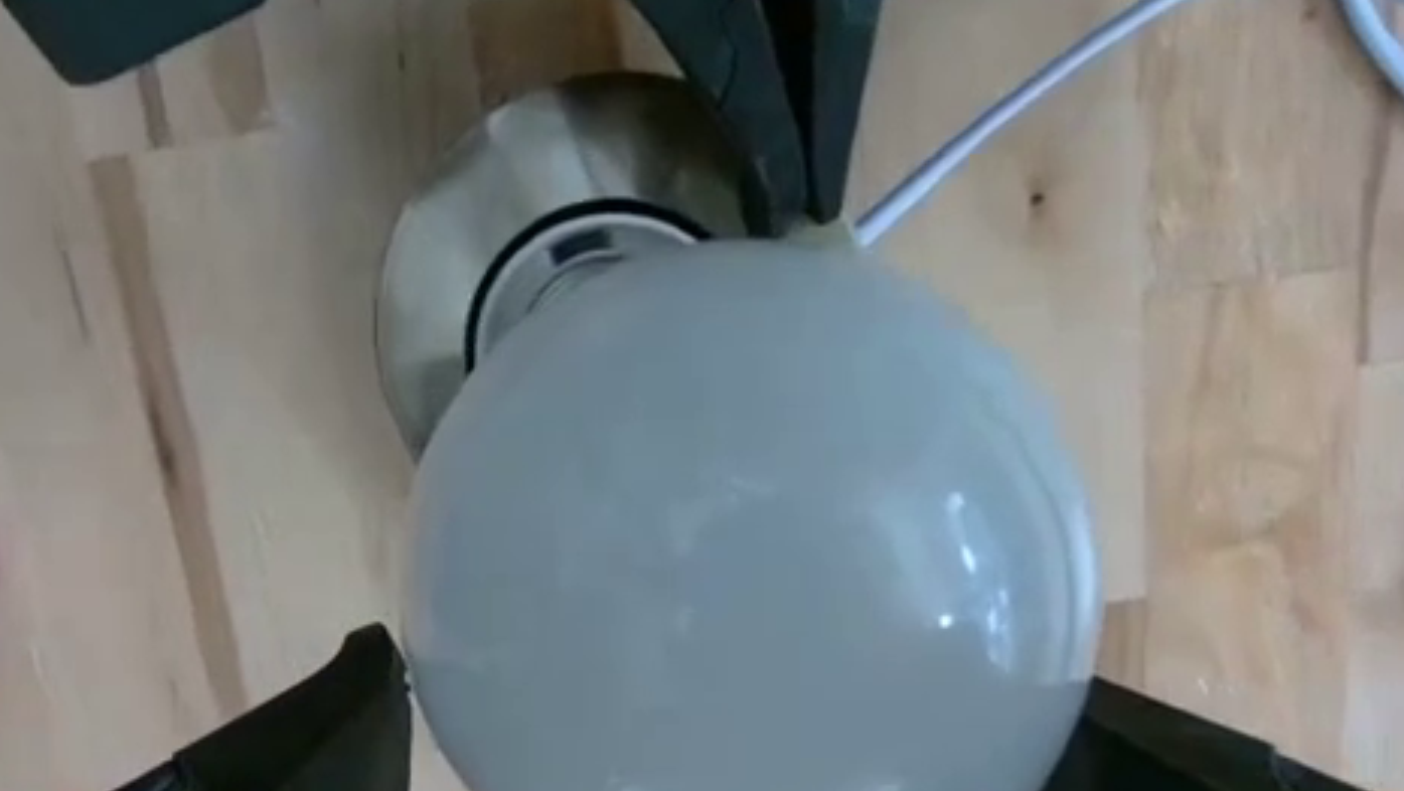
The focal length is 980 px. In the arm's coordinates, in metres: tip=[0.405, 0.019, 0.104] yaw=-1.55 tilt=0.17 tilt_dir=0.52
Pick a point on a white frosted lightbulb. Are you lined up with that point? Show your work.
White frosted lightbulb: pixel (750, 566)
Going straight down, the gripper lands at: (696, 676)
Gap right in the image ≈ 0.003 m
Gap up in the image ≈ 0.021 m
Image right, in the arm's axes = (cos(yaw), sin(yaw)) = (cos(-1.55), sin(-1.55)) = (0.021, -1.000)
Image up, in the arm's axes = (-sin(yaw), cos(yaw)) = (1.000, 0.021)
Move = gap right × image right + gap up × image up = 0.003 × (0.021, -1.000) + 0.021 × (1.000, 0.021) = (0.021, -0.003) m
Goal = tip + move = (0.405, 0.019) + (0.021, -0.003) = (0.426, 0.016) m
Length of the move = √(0.021² + (-0.003)²) = 0.021 m
Lined up (within 0.02 m)? 0.021 ≥ 0.02, so no
